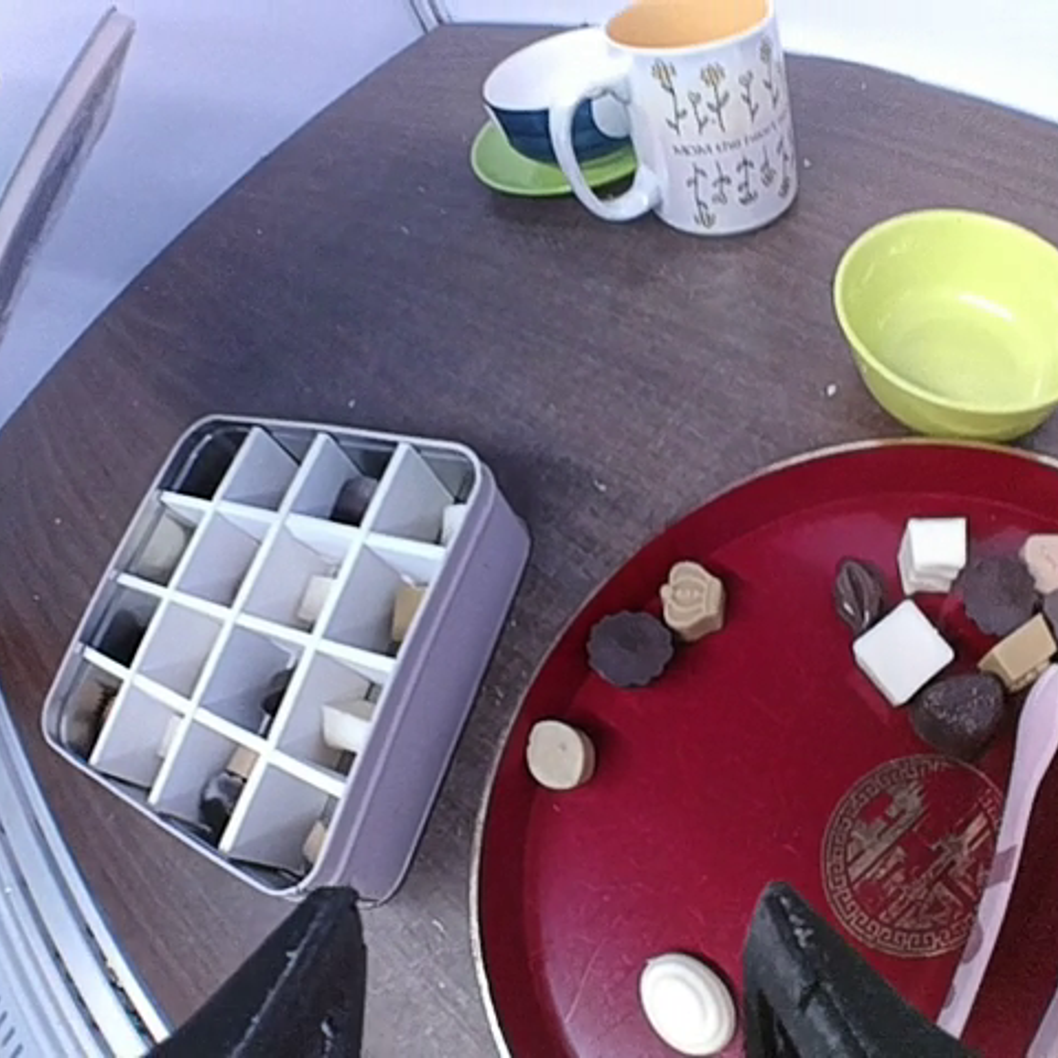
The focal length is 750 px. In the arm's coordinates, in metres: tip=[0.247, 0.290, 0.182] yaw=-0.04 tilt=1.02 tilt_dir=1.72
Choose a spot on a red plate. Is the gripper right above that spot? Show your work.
Red plate: at (754, 770)
Where the gripper would land: (691, 939)
Error right in the picture ≈ 0.027 m
Error up in the picture ≈ 0.057 m
Picture right, in the arm's axes = (cos(yaw), sin(yaw)) = (cos(-0.04), sin(-0.04)) = (0.999, -0.040)
Picture up, in the arm's axes = (-sin(yaw), cos(yaw)) = (0.040, 0.999)
Move = error right * picture right + error up * picture up = 0.027 * (0.999, -0.040) + 0.057 * (0.040, 0.999) = (0.029, 0.056) m
Goal = tip + move = (0.247, 0.290) + (0.029, 0.056) = (0.276, 0.346) m
Distance to move = sqrt(0.029^2 + 0.056^2) = 0.063 m
Lined up (within 0.02 m)? 0.063 >= 0.02, so no
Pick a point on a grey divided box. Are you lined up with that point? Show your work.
Grey divided box: at (322, 633)
Where the gripper would land: (691, 939)
Error right in the picture ≈ -0.122 m
Error up in the picture ≈ 0.111 m
Picture right, in the arm's axes = (cos(yaw), sin(yaw)) = (cos(-0.04), sin(-0.04)) = (0.999, -0.040)
Picture up, in the arm's axes = (-sin(yaw), cos(yaw)) = (0.040, 0.999)
Move = error right * picture right + error up * picture up = -0.122 * (0.999, -0.040) + 0.111 * (0.040, 0.999) = (-0.117, 0.116) m
Goal = tip + move = (0.247, 0.290) + (-0.117, 0.116) = (0.130, 0.406) m
Distance to move = sqrt((-0.117)^2 + 0.116^2) = 0.165 m
Lined up (within 0.02 m)? 0.165 >= 0.02, so no
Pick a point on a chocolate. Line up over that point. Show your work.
Chocolate: at (631, 644)
Where the gripper would land: (691, 939)
Error right in the picture ≈ -0.011 m
Error up in the picture ≈ 0.104 m
Picture right, in the arm's axes = (cos(yaw), sin(yaw)) = (cos(-0.04), sin(-0.04)) = (0.999, -0.040)
Picture up, in the arm's axes = (-sin(yaw), cos(yaw)) = (0.040, 0.999)
Move = error right * picture right + error up * picture up = -0.011 * (0.999, -0.040) + 0.104 * (0.040, 0.999) = (-0.007, 0.104) m
Goal = tip + move = (0.247, 0.290) + (-0.007, 0.104) = (0.240, 0.394) m
Distance to move = sqrt((-0.007)^2 + 0.104^2) = 0.104 m
Lined up already (within 0.02 m)? 0.104 >= 0.02, so no
